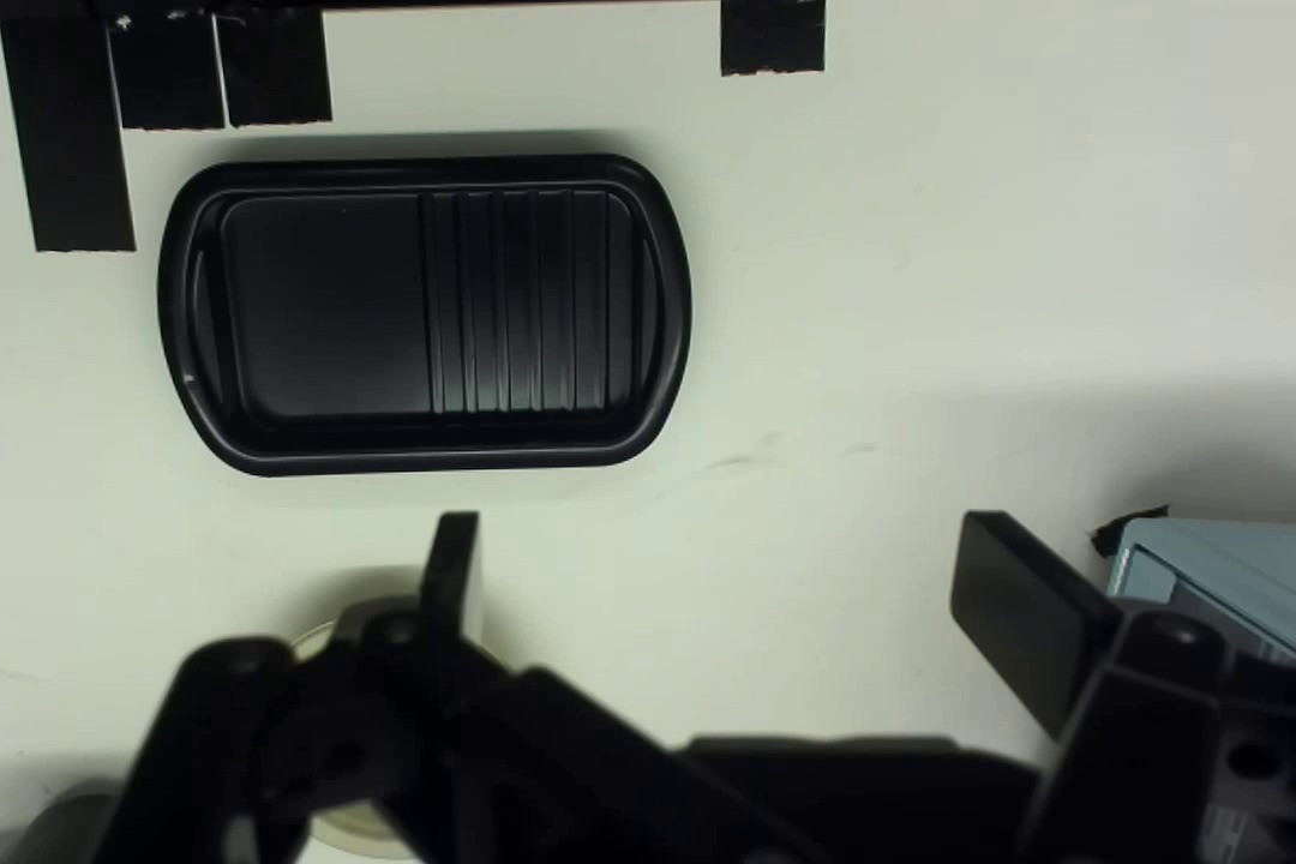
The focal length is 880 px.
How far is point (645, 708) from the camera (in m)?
0.528
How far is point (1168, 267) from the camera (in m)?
0.449
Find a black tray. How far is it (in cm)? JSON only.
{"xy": [427, 310], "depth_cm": 44.2}
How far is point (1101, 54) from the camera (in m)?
0.417
